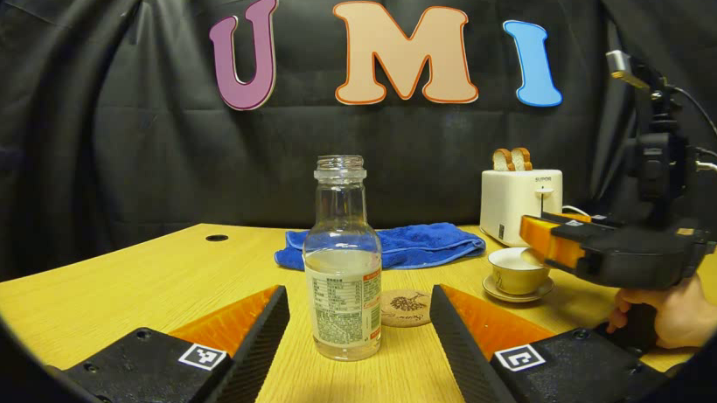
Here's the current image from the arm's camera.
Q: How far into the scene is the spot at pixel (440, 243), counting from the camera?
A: 478 millimeters
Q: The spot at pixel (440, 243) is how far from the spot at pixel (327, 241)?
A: 339 millimeters
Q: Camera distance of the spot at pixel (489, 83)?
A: 560 millimeters
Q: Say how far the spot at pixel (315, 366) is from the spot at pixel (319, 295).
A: 87 millimeters
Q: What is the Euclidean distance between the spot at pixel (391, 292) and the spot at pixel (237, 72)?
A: 594 millimeters
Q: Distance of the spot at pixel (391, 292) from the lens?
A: 343 millimeters
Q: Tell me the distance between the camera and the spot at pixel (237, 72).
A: 532 millimeters
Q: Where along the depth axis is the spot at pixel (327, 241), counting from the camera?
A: 187 millimeters
